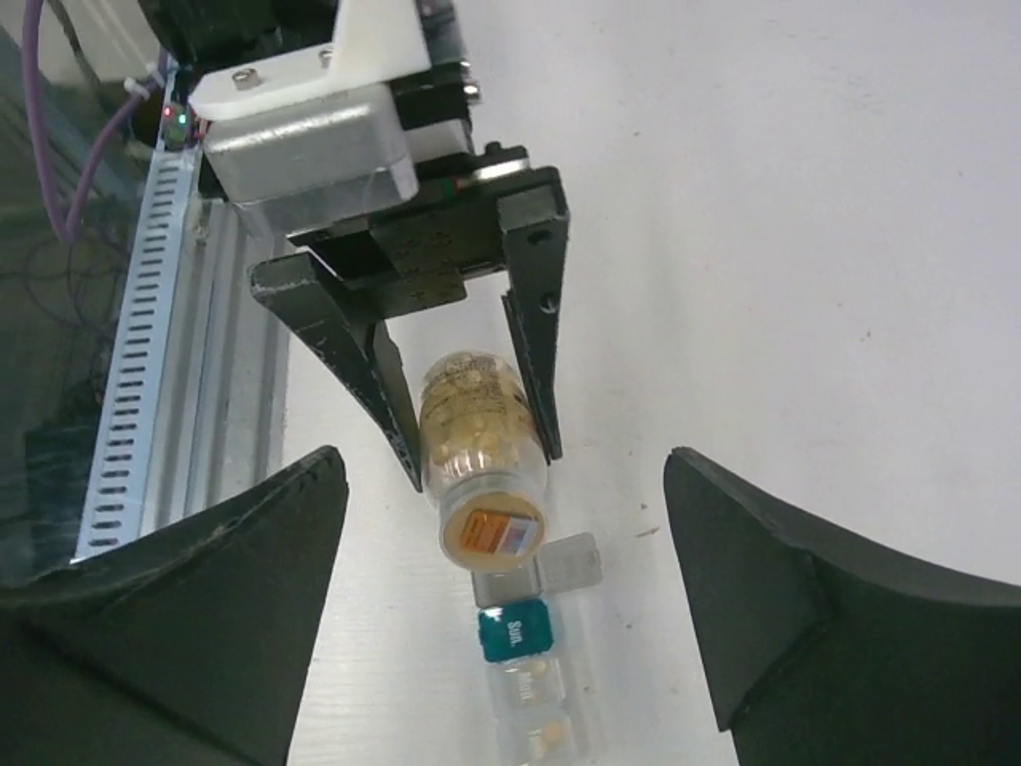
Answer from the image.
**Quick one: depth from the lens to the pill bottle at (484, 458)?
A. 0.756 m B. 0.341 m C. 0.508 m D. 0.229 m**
D.

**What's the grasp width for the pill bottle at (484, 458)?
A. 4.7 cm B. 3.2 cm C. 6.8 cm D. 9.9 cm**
A.

